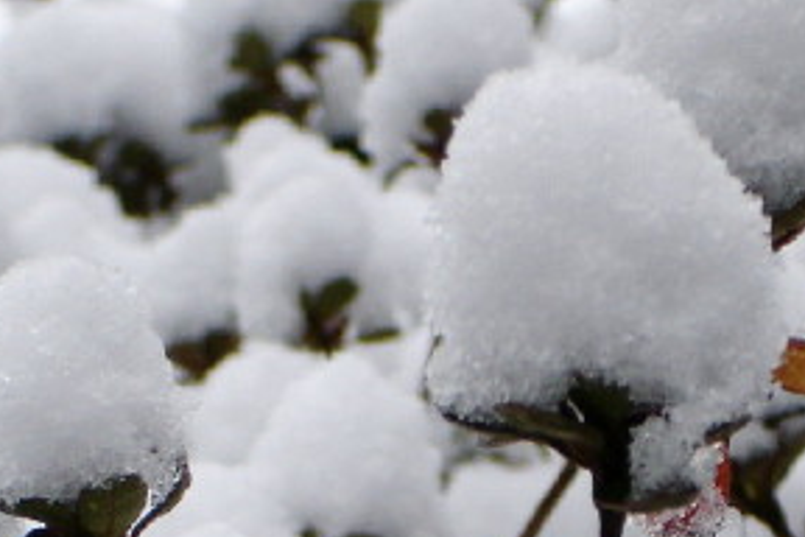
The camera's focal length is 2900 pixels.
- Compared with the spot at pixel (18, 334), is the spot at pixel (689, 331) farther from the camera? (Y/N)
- N.
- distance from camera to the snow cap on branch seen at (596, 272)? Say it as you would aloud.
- Three hundred fifty-seven millimetres.
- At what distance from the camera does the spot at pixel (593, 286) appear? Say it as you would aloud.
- Three hundred fifty-five millimetres.
